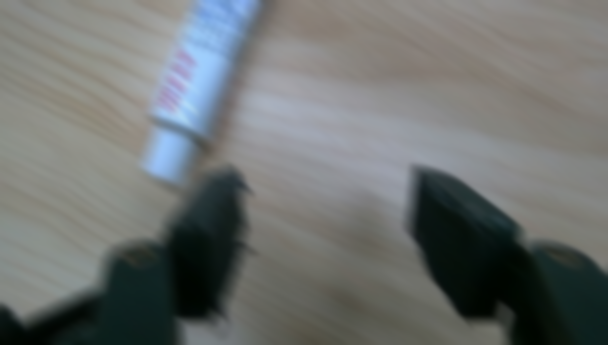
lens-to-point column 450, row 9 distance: 0.140 meters
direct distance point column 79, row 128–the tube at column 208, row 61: 0.061 meters
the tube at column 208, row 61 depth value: 0.114 meters
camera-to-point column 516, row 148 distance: 0.133 meters
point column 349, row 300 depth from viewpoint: 0.124 meters
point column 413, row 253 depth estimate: 0.127 meters
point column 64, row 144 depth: 0.127 meters
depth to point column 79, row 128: 0.128 meters
